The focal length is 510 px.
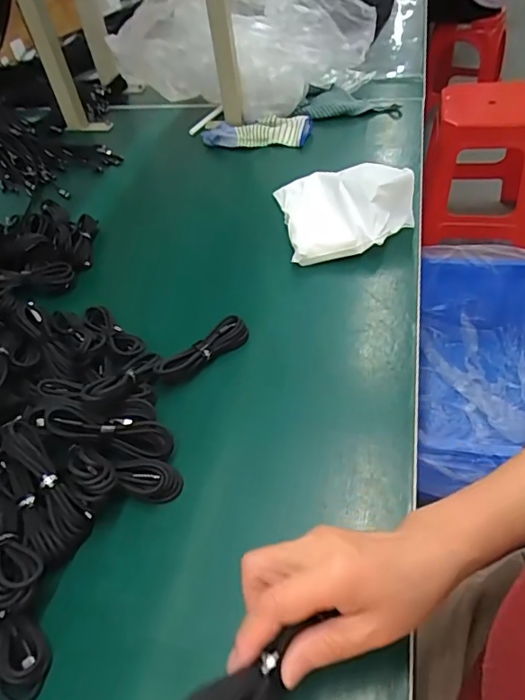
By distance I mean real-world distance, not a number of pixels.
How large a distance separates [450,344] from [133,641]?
130.5cm

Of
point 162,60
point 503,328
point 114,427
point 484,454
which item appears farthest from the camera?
point 503,328

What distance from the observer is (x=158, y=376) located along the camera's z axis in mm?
518

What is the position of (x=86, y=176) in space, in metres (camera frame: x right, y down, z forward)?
(-0.303, -0.301, 0.863)

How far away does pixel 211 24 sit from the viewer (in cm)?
78.0

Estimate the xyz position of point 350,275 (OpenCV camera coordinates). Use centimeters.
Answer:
(11.2, -9.5, 63.5)

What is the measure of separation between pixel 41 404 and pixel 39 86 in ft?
2.791

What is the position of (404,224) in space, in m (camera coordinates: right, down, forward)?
(0.190, -0.167, 0.665)

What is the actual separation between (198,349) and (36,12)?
699 mm

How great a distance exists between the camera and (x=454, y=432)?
1.302 metres

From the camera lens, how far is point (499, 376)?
1.403 m

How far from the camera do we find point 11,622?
1.260 ft

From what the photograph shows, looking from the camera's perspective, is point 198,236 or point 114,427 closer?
point 114,427

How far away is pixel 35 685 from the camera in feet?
1.185

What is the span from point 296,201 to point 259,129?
0.261m

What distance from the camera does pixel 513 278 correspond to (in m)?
1.437

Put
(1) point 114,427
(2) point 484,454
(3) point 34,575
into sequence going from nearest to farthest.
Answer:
(3) point 34,575 → (1) point 114,427 → (2) point 484,454

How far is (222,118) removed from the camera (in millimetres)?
916

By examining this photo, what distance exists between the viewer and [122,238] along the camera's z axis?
740 millimetres

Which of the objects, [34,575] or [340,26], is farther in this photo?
[340,26]

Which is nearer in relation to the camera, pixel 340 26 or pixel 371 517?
pixel 371 517

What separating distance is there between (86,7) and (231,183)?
19.99 inches

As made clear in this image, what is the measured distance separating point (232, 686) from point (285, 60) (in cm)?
86.2
